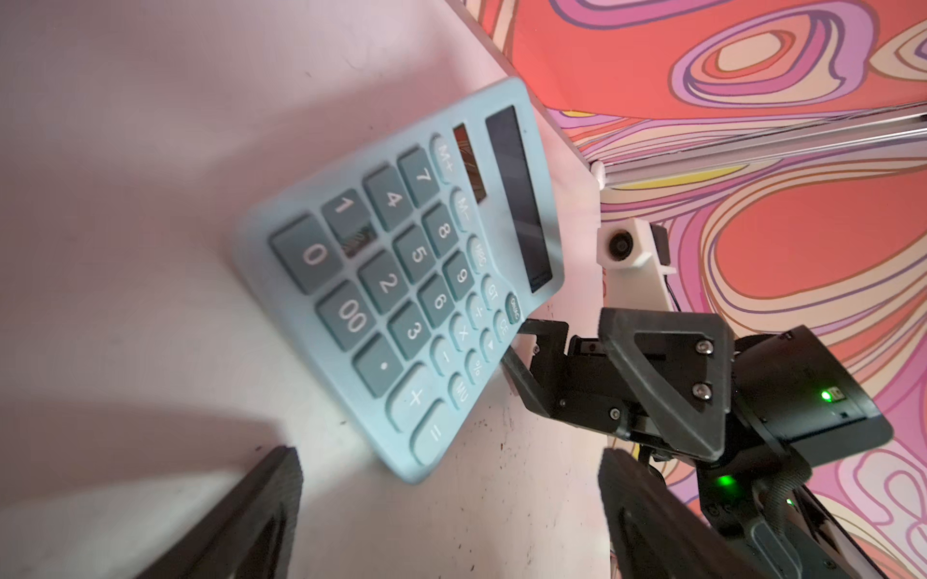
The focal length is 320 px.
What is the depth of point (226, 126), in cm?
8.6
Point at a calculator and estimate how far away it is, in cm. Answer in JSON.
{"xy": [397, 262], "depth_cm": 11.0}
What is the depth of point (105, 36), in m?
0.068
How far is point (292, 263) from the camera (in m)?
0.082
